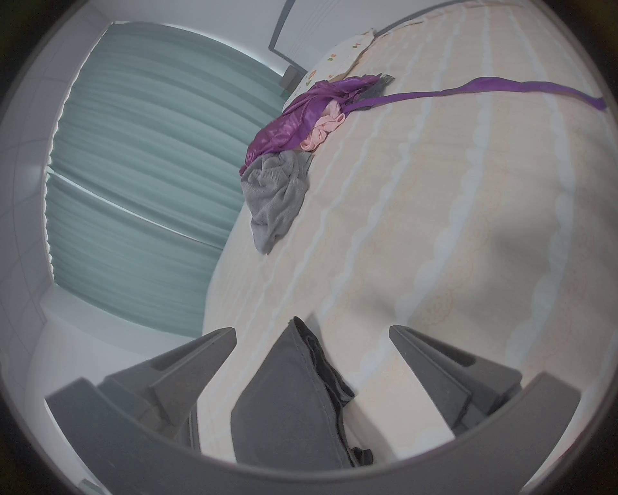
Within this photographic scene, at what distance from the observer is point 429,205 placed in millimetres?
117

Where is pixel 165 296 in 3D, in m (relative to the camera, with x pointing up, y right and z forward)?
(-0.564, -1.688, 1.552)

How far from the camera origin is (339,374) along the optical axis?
130mm

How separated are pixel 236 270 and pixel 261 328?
1.206 feet

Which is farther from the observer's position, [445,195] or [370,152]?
[370,152]

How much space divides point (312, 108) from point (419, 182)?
327mm

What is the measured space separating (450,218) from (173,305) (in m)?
2.466

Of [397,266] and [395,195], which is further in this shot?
[395,195]

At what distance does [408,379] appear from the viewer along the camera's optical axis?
0.086 metres

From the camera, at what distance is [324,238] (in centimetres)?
21.7

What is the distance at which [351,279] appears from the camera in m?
0.161

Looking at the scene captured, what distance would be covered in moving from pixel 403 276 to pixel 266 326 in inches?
9.27

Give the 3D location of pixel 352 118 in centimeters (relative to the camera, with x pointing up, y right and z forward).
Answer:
(25.8, 8.8, 27.5)

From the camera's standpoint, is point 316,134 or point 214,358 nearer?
point 214,358

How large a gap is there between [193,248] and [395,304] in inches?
71.50

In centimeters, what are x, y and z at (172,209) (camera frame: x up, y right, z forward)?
(34.7, -122.3, 121.6)

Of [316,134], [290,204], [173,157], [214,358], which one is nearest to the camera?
[214,358]

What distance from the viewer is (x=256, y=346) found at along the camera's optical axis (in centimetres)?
27.0

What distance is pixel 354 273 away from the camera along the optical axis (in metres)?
0.160

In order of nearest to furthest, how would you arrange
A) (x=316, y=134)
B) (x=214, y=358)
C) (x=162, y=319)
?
(x=214, y=358) → (x=316, y=134) → (x=162, y=319)

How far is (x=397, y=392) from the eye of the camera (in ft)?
0.284

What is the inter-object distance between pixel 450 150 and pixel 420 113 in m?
0.083

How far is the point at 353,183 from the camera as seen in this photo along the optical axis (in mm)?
208
